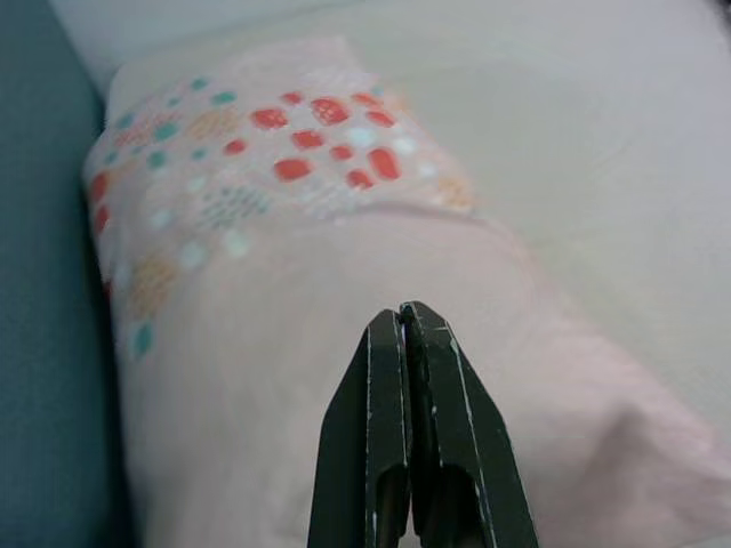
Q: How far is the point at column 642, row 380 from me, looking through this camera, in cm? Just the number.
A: 32.2
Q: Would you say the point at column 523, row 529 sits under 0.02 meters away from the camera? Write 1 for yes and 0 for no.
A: 0
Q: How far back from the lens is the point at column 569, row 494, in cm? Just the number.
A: 31.3
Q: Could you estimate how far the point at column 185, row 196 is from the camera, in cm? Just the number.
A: 38.9
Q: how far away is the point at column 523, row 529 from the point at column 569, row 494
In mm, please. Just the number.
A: 300
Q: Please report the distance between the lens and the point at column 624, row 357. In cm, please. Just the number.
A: 33.3
